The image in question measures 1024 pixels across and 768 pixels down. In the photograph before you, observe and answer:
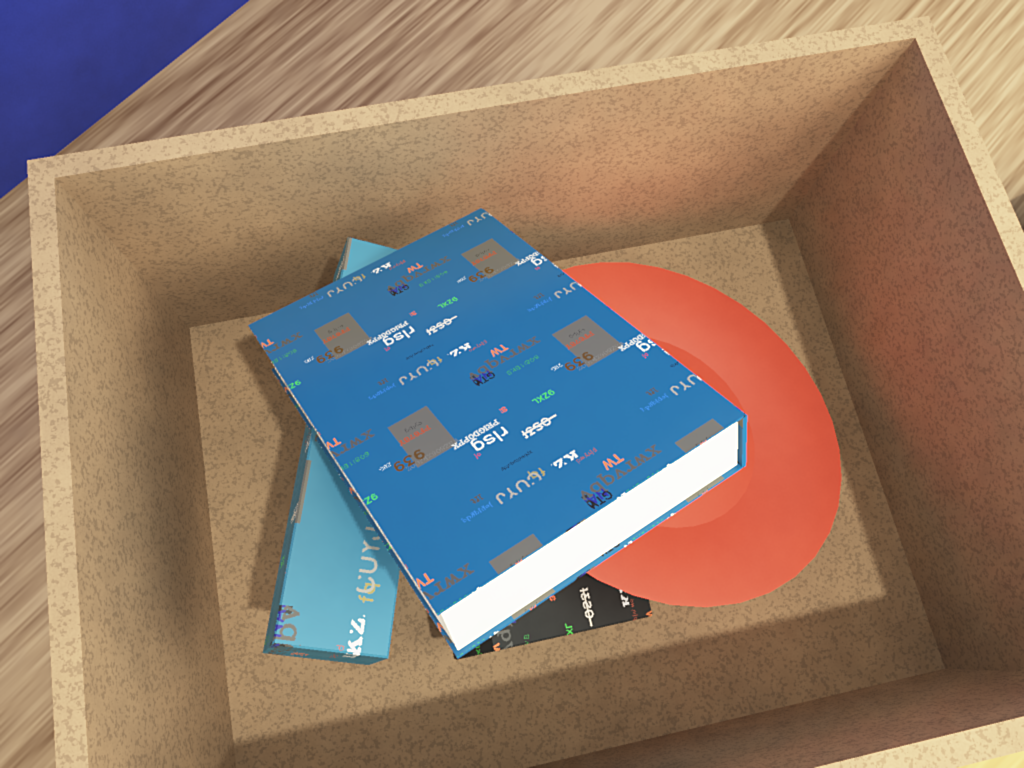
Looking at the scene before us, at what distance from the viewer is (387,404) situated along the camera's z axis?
0.320m

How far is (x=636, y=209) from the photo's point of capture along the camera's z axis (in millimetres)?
484

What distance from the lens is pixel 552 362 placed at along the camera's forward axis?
1.051ft

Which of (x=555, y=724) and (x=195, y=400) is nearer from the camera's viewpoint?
(x=555, y=724)

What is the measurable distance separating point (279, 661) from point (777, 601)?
273 millimetres

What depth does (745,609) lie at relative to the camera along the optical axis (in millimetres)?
466

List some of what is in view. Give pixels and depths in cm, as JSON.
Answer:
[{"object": "book", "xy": [496, 419], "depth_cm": 30.4}]

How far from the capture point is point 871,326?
1.531 feet

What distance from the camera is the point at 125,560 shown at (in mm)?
344

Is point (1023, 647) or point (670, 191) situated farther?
point (670, 191)

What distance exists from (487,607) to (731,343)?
27.1cm

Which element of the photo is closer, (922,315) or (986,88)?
(922,315)

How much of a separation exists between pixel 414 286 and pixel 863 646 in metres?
0.313

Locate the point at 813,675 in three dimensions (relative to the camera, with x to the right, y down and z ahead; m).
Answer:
(0.163, 0.157, 0.456)

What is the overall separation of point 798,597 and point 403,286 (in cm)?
28.0

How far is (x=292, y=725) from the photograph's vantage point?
0.441 metres

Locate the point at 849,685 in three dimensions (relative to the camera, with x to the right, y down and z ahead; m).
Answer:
(0.182, 0.163, 0.455)

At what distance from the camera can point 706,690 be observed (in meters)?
0.452
